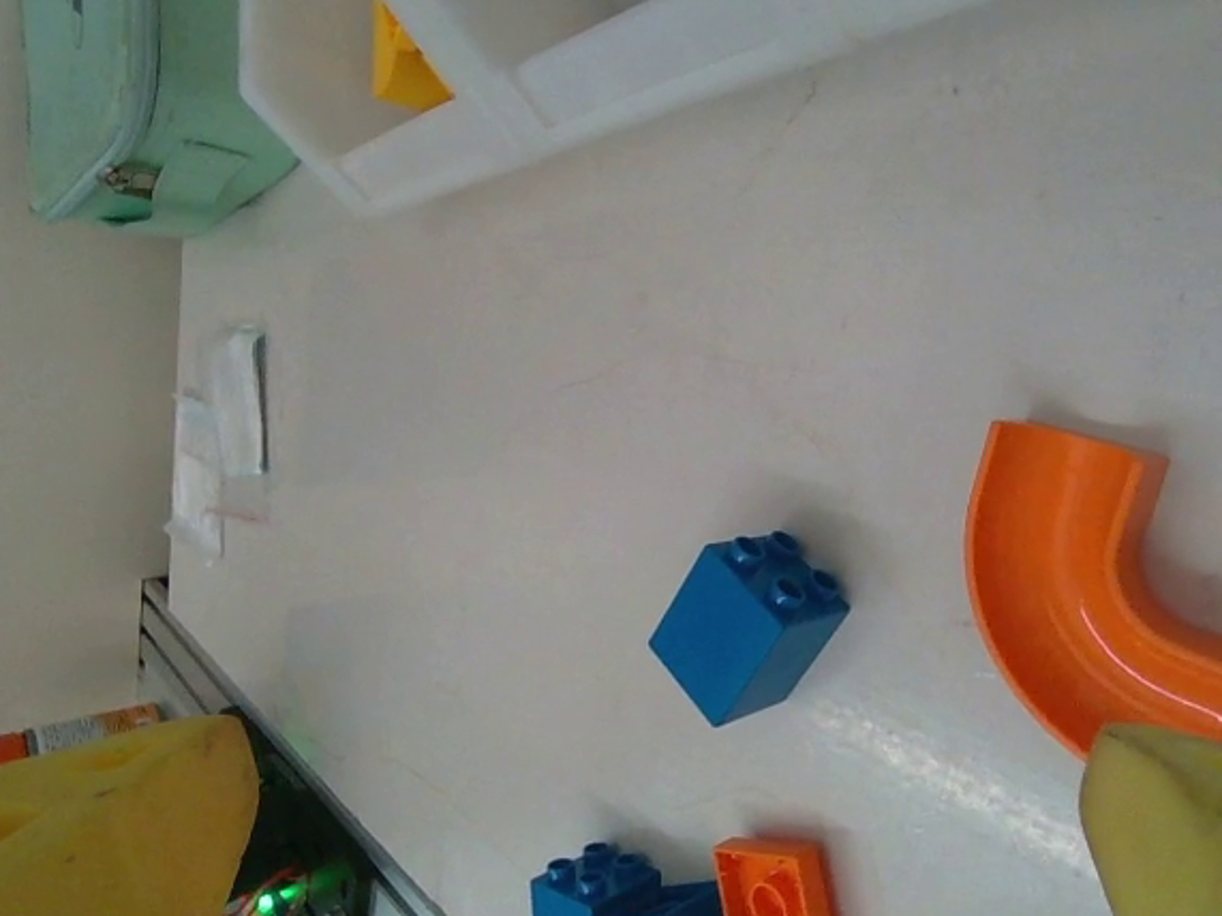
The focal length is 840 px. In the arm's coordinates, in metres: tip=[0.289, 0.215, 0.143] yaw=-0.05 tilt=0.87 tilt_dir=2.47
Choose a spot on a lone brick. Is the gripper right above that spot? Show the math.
Lone brick: at (747, 628)
Where the gripper would land: (1051, 616)
Offset right in the image ≈ -0.069 m
Offset up in the image ≈ -0.009 m
Image right, in the arm's axes = (cos(yaw), sin(yaw)) = (cos(-0.05), sin(-0.05)) = (0.999, -0.050)
Image up, in the arm's axes = (-sin(yaw), cos(yaw)) = (0.050, 0.999)
Move = offset right × image right + offset up × image up = -0.069 × (0.999, -0.050) + (-0.009) × (0.050, 0.999) = (-0.069, -0.006) m
Target = tip + move = (0.289, 0.215) + (-0.069, -0.006) = (0.220, 0.209) m
Distance to move = √((-0.069)² + (-0.006)²) = 0.069 m
Lined up (within 0.02 m)? 0.069 ≥ 0.02, so no
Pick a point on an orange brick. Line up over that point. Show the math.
Orange brick: at (780, 912)
Where the gripper would land: (1051, 616)
Offset right in the image ≈ -0.076 m
Offset up in the image ≈ -0.097 m
Image right, in the arm's axes = (cos(yaw), sin(yaw)) = (cos(-0.05), sin(-0.05)) = (0.999, -0.050)
Image up, in the arm's axes = (-sin(yaw), cos(yaw)) = (0.050, 0.999)
Move = offset right × image right + offset up × image up = -0.076 × (0.999, -0.050) + (-0.097) × (0.050, 0.999) = (-0.081, -0.093) m
Target = tip + move = (0.289, 0.215) + (-0.081, -0.093) = (0.208, 0.122) m
Distance to move = √((-0.081)² + (-0.093)²) = 0.123 m
Already lined up (within 0.02 m)? 0.123 ≥ 0.02, so no
